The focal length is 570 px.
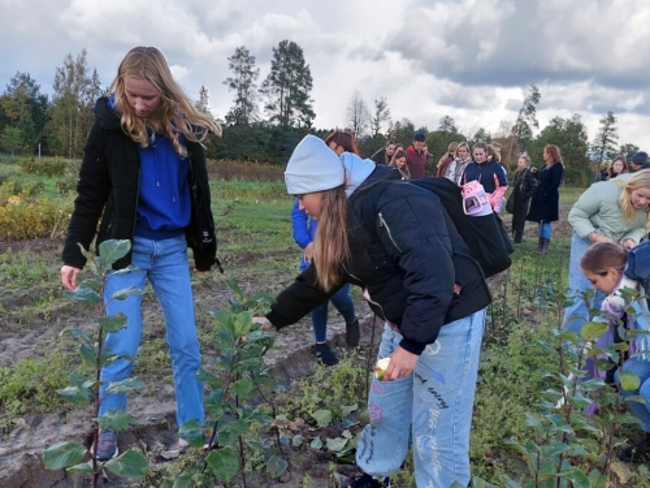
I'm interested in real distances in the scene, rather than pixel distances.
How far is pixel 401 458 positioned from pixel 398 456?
0.02 meters

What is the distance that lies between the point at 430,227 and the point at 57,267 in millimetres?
6015

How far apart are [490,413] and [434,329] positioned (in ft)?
6.08

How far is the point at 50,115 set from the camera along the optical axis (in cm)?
4184

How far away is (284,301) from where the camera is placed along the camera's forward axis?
2278 millimetres

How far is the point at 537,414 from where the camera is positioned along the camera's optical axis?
3.46m

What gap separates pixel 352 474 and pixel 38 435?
5.45 ft

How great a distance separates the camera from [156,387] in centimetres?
364

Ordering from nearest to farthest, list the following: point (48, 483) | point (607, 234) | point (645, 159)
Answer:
point (48, 483), point (607, 234), point (645, 159)

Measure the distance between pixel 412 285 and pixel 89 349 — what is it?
0.94 metres

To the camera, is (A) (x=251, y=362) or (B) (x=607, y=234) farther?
(B) (x=607, y=234)

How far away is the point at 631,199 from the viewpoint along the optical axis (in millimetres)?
3914

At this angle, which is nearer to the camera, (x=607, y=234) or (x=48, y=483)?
(x=48, y=483)

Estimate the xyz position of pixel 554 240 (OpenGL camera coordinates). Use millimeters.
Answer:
(4723, 80, -11770)

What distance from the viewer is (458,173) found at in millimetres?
7800

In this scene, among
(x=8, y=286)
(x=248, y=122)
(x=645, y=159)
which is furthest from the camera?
(x=248, y=122)

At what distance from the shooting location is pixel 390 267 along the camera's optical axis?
1948 mm

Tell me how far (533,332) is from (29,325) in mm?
4258

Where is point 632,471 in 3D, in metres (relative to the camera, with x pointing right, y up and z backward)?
(1.60, -1.19, -2.99)

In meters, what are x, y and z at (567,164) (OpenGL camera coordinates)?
(21.33, 6.98, -50.32)

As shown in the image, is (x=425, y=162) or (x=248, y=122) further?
(x=248, y=122)

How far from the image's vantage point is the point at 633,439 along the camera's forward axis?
3.34 meters

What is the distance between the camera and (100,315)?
1.29m
